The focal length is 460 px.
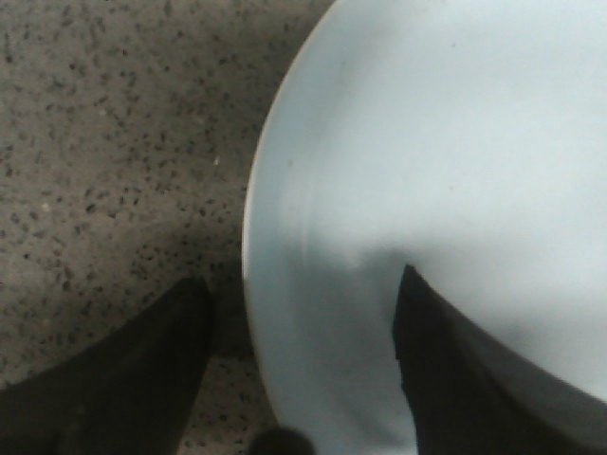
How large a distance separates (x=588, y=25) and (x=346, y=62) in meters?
0.071

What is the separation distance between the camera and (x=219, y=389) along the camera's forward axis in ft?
0.409

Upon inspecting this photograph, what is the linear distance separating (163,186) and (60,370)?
0.058 m

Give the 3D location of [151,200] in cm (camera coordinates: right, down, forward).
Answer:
(-4.1, -0.2, 12.5)

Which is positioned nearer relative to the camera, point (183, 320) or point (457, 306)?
point (183, 320)

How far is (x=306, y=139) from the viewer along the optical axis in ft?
0.390

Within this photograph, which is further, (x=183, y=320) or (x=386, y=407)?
(x=386, y=407)

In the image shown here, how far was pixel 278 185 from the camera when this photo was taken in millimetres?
117

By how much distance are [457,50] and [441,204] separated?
0.138 feet

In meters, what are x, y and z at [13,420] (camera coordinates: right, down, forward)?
(-0.039, 0.029, 0.063)

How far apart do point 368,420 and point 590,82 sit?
111mm

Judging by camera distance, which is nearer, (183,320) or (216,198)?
(183,320)

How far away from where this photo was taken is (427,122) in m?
0.128

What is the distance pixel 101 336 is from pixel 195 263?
31 millimetres

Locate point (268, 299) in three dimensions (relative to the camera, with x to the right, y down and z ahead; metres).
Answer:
(-0.009, 0.024, 0.119)

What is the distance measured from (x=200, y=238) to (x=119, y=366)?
0.168 ft

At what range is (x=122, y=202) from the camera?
0.125m

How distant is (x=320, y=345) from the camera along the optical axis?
0.124m

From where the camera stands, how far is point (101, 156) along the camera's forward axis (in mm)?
125

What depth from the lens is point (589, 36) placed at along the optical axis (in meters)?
0.131

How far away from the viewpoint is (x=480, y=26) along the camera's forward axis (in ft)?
0.418
